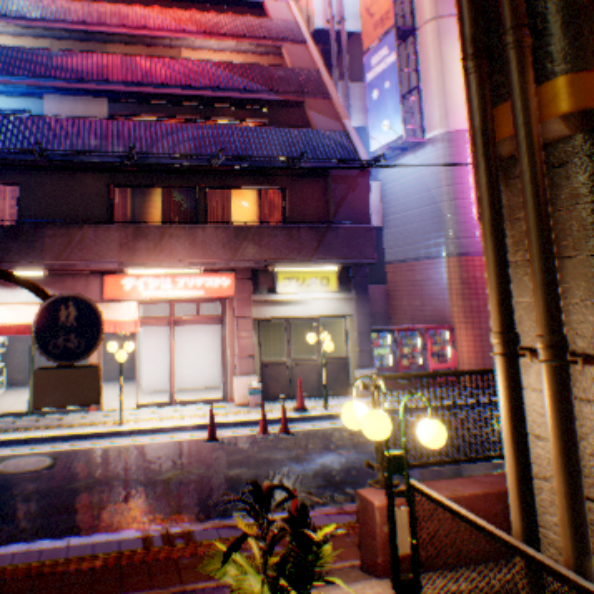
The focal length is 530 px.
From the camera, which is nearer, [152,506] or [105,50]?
[152,506]

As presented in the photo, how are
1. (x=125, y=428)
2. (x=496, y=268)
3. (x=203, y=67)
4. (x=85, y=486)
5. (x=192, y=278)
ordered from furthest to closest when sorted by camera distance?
(x=203, y=67) > (x=192, y=278) > (x=125, y=428) > (x=85, y=486) > (x=496, y=268)

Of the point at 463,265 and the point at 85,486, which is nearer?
the point at 85,486

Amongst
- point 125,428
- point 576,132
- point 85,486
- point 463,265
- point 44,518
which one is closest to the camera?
point 576,132

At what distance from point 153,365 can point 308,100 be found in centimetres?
1114

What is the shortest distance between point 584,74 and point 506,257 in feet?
5.55

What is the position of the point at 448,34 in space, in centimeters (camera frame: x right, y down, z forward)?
(566, -995, 1964)

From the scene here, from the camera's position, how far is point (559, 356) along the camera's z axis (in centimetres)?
474

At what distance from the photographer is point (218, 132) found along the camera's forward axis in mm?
16497

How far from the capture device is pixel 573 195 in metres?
4.79

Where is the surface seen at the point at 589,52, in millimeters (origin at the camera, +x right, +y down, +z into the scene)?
(2415, -2062, 4531)

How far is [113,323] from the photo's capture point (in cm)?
1494

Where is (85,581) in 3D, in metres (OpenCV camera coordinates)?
(-2.57, 3.34, 6.74)

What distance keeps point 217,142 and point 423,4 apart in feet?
34.8

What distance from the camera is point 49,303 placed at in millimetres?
4012

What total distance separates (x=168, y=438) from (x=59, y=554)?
6.59 m

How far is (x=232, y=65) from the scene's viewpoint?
18857mm

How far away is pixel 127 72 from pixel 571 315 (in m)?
16.6

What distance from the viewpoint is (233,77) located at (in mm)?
18414

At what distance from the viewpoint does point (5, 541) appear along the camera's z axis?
814 cm

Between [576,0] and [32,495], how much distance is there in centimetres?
1096

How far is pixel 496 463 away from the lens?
12322 millimetres

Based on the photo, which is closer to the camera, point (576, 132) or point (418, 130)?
point (576, 132)
